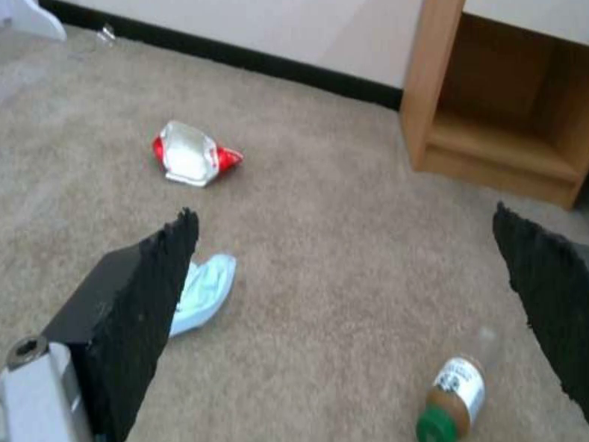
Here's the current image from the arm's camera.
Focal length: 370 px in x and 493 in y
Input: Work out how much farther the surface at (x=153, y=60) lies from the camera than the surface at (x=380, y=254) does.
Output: 17.4 inches
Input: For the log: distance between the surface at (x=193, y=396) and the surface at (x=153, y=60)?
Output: 34.1 inches
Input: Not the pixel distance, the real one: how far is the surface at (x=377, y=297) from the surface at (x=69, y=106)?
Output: 27.7 inches
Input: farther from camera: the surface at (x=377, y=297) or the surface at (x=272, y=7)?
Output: the surface at (x=272, y=7)
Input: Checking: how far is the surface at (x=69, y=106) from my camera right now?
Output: 31.5 inches
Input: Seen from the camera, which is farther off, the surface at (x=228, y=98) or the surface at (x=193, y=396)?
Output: the surface at (x=228, y=98)
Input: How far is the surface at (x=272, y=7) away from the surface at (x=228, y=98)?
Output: 10.2 inches
